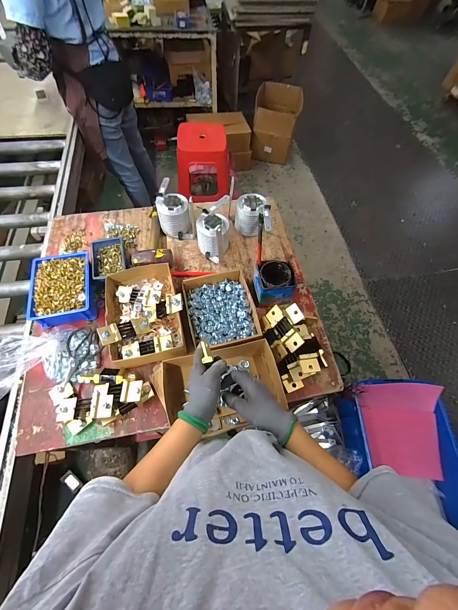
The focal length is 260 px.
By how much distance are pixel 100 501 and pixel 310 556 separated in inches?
9.87

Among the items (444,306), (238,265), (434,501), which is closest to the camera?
(238,265)

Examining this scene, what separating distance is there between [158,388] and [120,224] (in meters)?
0.563

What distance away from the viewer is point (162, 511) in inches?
9.70

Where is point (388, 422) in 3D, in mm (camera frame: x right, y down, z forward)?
(762, 563, 1235)

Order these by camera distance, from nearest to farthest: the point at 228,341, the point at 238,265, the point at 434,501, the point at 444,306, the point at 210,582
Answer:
the point at 210,582 < the point at 228,341 < the point at 238,265 < the point at 434,501 < the point at 444,306

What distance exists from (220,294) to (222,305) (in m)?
0.035

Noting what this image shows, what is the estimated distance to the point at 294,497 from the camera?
0.268m

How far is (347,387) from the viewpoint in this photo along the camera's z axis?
1.186 meters

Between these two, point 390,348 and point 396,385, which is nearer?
point 396,385

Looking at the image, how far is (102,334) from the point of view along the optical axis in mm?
623

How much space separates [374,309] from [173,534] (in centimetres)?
175.0

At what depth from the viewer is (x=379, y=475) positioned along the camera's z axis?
36.8cm

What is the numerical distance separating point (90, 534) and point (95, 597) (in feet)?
0.371

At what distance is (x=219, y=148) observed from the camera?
1.551m

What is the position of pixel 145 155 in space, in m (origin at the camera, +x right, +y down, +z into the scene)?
(-0.527, -0.947, 1.634)

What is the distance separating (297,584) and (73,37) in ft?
5.115

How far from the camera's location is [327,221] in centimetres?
197.3

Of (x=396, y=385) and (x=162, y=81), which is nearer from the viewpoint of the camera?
(x=396, y=385)

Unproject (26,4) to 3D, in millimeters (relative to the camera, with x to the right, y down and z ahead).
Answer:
(-640, -949, 817)

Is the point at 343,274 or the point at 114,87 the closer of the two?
the point at 114,87

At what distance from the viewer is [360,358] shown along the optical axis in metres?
1.499

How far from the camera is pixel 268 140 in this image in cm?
213.4
